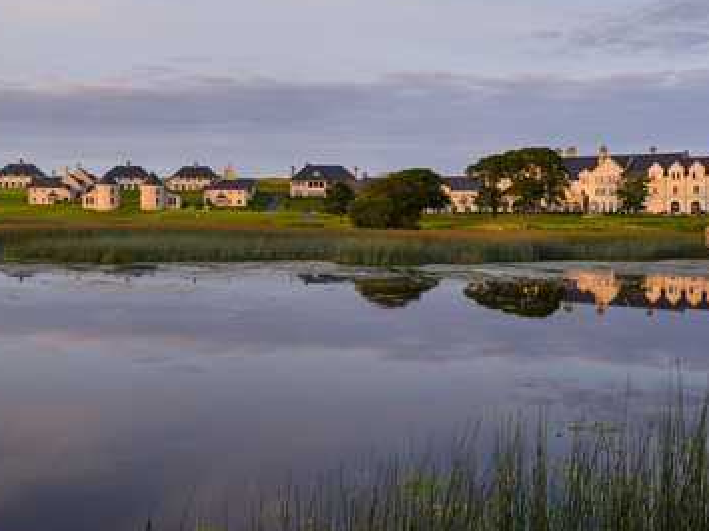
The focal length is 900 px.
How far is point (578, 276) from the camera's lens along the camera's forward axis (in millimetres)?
43819

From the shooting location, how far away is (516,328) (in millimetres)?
26672

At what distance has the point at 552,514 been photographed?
8.98m

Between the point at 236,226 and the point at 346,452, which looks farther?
the point at 236,226

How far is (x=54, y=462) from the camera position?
519 inches

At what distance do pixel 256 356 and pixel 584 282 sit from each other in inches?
897

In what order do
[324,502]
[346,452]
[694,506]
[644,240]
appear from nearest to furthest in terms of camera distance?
[694,506], [324,502], [346,452], [644,240]

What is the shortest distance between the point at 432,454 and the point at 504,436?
152 centimetres

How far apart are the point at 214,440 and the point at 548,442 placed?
5.17 m

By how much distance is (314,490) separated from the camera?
38.7ft

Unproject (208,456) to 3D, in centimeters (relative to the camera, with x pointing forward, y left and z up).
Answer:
(1359, 221, -288)

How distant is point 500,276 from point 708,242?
31005mm

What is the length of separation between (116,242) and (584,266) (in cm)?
2733

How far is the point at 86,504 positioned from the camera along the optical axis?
37.4 ft

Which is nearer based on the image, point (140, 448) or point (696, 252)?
point (140, 448)

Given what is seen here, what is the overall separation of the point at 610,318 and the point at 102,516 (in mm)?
21534

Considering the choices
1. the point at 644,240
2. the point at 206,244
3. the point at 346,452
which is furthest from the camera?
the point at 644,240

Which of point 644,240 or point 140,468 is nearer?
point 140,468

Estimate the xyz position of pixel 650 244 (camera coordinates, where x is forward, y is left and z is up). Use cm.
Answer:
(6324, -2008, 146)

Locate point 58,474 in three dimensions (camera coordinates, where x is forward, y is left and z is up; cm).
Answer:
(1264, 420, -296)

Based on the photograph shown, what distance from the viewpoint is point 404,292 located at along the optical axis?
3567 cm

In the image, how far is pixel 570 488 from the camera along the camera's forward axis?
8.75 meters

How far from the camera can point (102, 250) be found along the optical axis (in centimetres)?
5077
